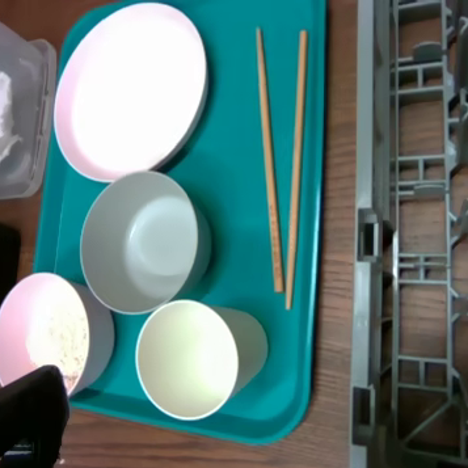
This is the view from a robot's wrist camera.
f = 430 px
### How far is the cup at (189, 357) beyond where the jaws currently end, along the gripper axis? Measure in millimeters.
156 millimeters

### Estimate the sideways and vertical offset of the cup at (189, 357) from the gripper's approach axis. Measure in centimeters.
5.4 centimeters to the left; 12.5 centimeters down

